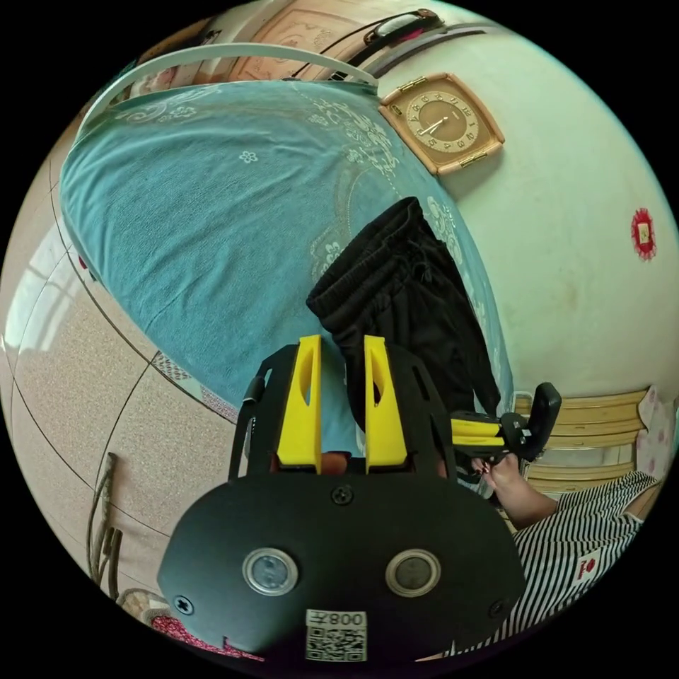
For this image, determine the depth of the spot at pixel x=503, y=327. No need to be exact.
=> 935 millimetres.
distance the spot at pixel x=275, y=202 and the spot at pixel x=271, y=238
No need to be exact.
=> 45 millimetres.
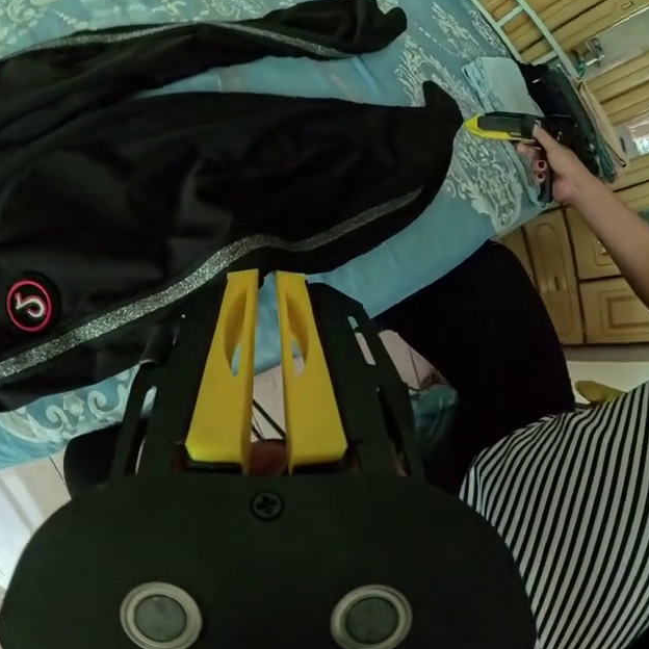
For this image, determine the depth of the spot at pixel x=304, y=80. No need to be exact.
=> 277 millimetres.
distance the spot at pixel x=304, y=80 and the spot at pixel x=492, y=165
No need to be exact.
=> 392 millimetres.
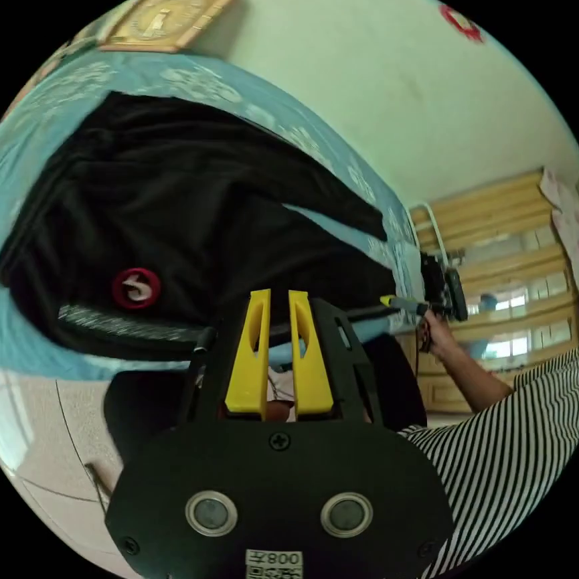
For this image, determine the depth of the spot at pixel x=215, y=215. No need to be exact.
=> 224 millimetres.
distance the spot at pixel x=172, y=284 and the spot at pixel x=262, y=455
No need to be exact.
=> 186 millimetres.
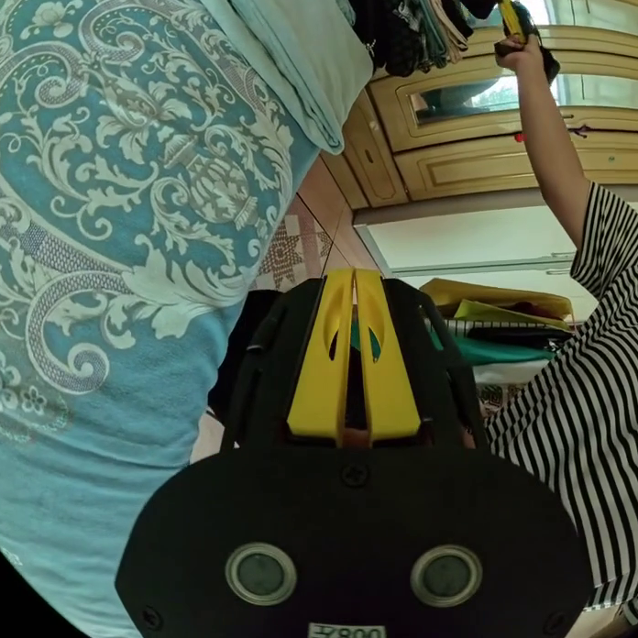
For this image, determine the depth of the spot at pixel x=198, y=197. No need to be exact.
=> 360 millimetres.
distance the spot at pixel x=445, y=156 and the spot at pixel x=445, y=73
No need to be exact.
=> 766 millimetres.
